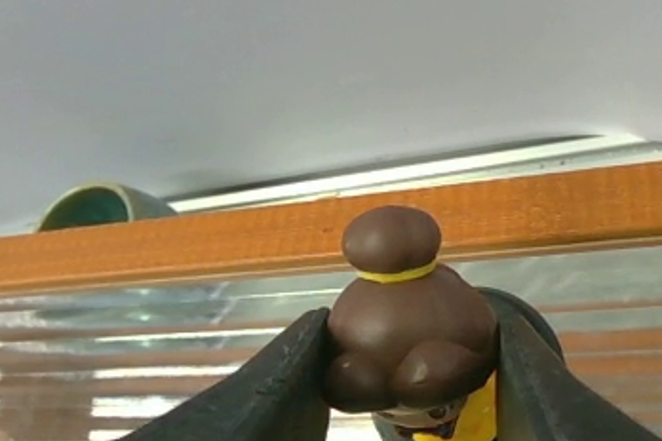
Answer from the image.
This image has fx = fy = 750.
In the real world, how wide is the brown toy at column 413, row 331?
approx. 2.9 centimeters
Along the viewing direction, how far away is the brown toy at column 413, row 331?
approx. 12.5 centimeters
